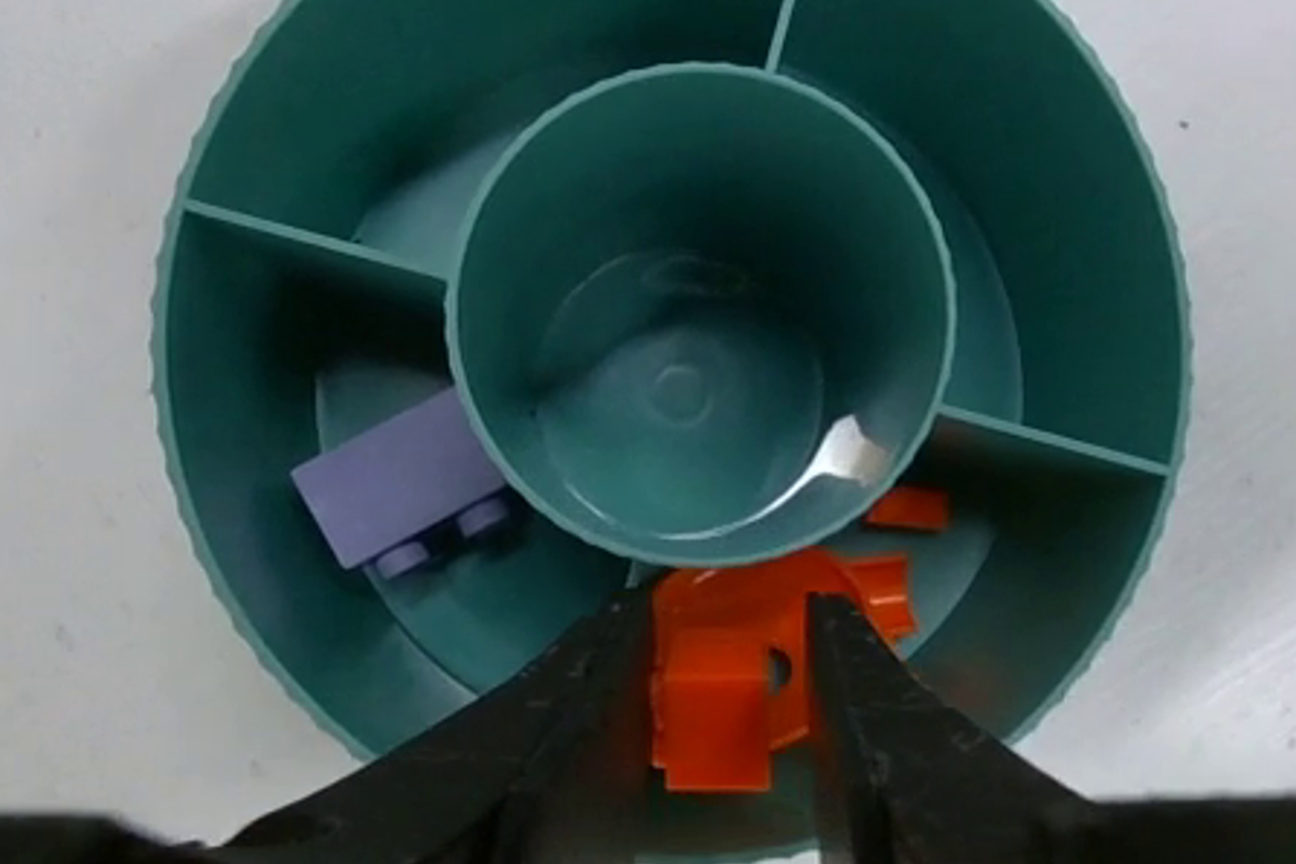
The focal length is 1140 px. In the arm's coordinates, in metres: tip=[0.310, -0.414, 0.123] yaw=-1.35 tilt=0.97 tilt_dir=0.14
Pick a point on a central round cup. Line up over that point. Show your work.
Central round cup: at (703, 300)
Where the gripper would land: (694, 604)
Gap right in the picture ≈ 0.001 m
Gap up in the picture ≈ 0.056 m
Picture right, in the arm's axes = (cos(yaw), sin(yaw)) = (cos(-1.35), sin(-1.35)) = (0.219, -0.976)
Picture up, in the arm's axes = (-sin(yaw), cos(yaw)) = (0.976, 0.219)
Move = gap right × picture right + gap up × picture up = 0.001 × (0.219, -0.976) + 0.056 × (0.976, 0.219) = (0.055, 0.011) m
New position = tip + move = (0.310, -0.414) + (0.055, 0.011) = (0.365, -0.403) m
Distance to move = √(0.055² + 0.011²) = 0.056 m
Lined up to begin with (within 0.02 m)? 0.056 ≥ 0.02, so no
